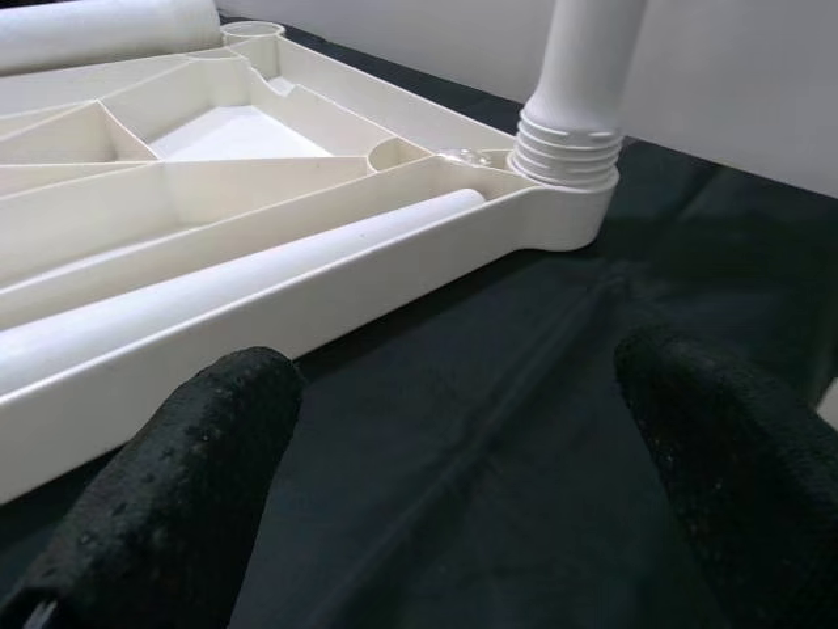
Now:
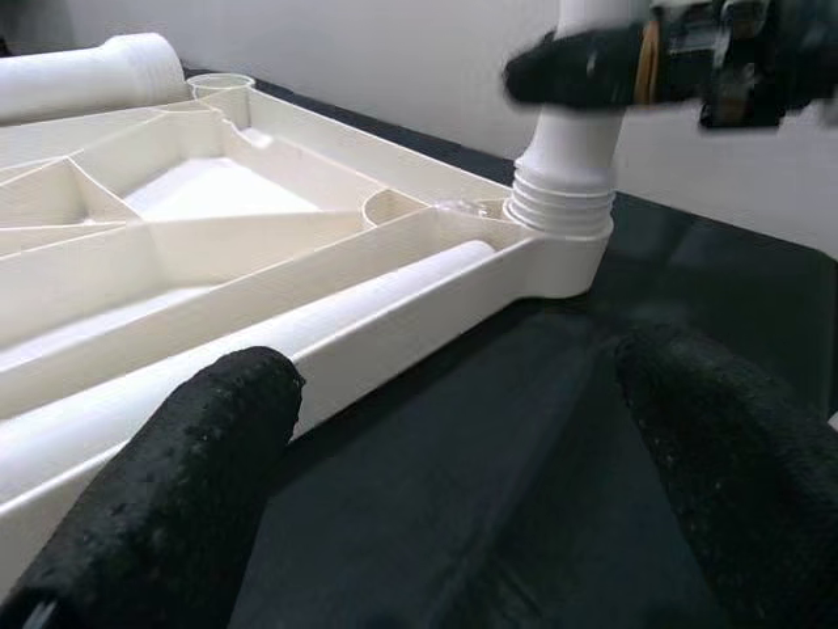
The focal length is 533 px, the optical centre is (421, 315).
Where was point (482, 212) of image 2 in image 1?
[485, 162]
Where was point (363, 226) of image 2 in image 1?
[365, 171]
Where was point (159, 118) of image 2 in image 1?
[187, 64]
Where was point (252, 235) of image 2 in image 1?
[261, 176]
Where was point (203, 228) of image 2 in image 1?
[215, 169]
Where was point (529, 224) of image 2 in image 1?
[530, 175]
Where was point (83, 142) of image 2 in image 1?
[114, 87]
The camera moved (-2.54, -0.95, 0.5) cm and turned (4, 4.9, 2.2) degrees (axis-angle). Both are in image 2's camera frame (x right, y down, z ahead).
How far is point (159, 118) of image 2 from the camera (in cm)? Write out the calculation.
In image 1: (187, 64)
Lens distortion: small
With the camera's turn undone = (187, 64) rotated by (-4, -4.9, -2.2) degrees = (129, 109)
Disparity in x = 129 - 159 = -30 px
Pixels from centre = 129 - 421 = -292 px
Depth = (focal length * move right - pixels from centre * move ahead) / disparity = (533 * (-2.54) - (-292) * 0.5) / (-30) = (-1353.82 - (-146)) / (-30) = -1207.82 / (-30) = 40.3 cm
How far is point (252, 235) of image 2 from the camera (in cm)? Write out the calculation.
In image 1: (261, 176)
Lens distortion: small
With the camera's turn undone = (261, 176) rotated by (-4, -4.9, -2.2) degrees = (208, 219)
Disparity in x = 208 - 252 = -44 px
Pixels from centre = 208 - 421 = -213 px
Depth = (focal length * move right - pixels from centre * move ahead) / disparity = (533 * (-2.54) - (-213) * 0.5) / (-44) = (-1353.82 - (-106.5)) / (-44) = -1247.32 / (-44) = 28.3 cm
